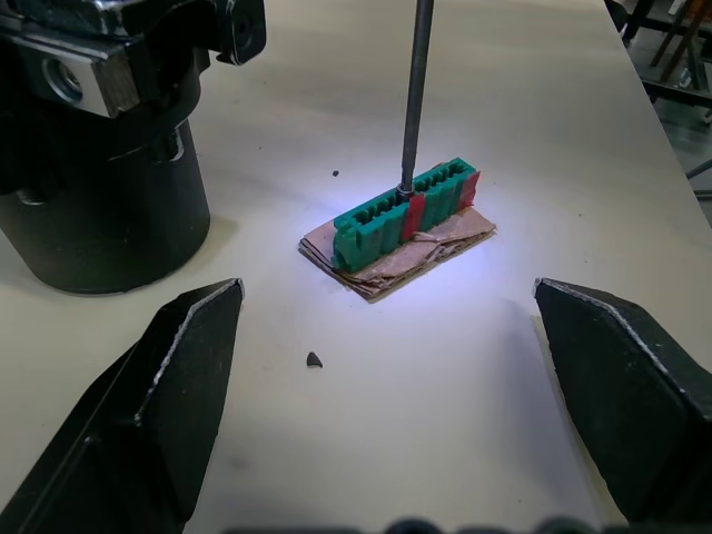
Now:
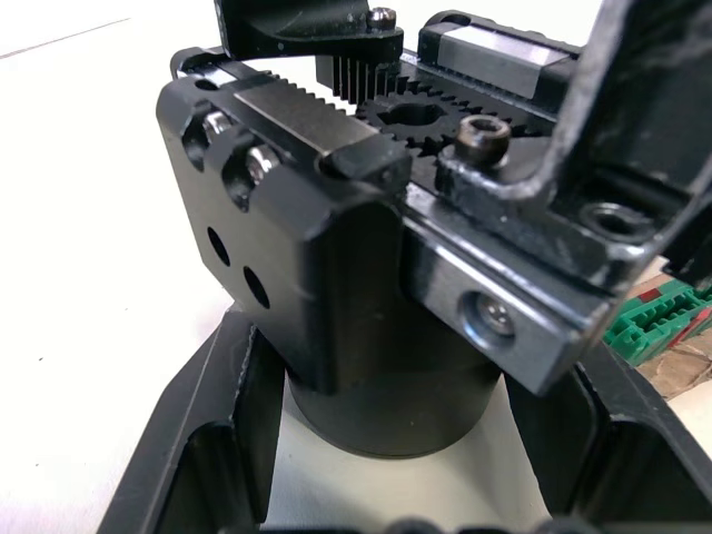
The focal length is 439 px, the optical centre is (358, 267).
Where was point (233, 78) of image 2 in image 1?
out of view
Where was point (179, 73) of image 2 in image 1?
out of view
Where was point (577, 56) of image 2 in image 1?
out of view
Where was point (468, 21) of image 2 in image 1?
out of view
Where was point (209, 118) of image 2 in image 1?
out of view
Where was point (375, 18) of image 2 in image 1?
out of view
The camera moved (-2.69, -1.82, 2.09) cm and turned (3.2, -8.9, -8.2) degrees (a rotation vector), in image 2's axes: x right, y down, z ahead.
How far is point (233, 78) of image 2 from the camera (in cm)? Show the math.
In image 1: out of view, so can't triangulate
Depth by eye ≈ 6.6 cm
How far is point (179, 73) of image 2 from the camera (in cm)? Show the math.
In image 1: out of view, so can't triangulate
Depth by eye ≈ 6.8 cm
